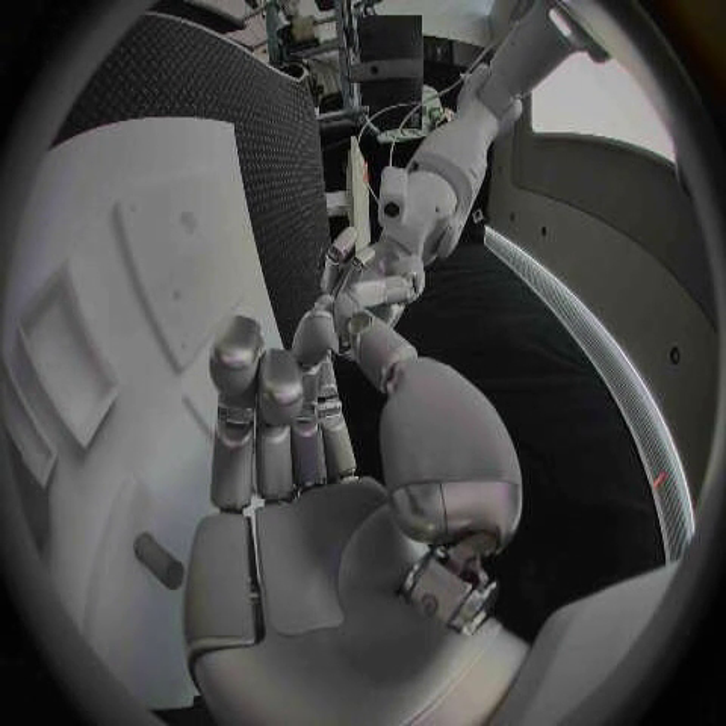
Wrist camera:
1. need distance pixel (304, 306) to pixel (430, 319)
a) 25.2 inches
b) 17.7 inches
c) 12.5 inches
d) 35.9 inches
d)
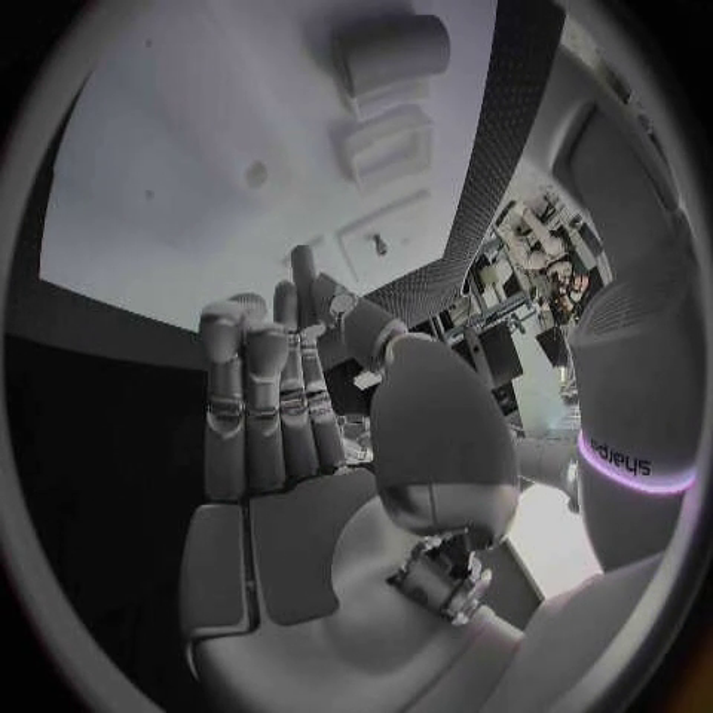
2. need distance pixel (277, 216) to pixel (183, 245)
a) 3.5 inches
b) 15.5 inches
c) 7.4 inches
a)
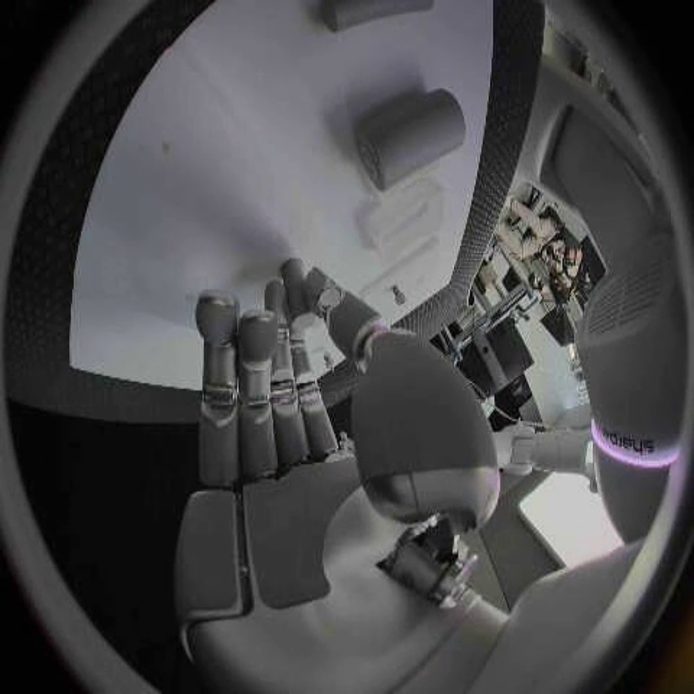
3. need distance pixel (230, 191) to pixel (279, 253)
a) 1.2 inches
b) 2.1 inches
b)
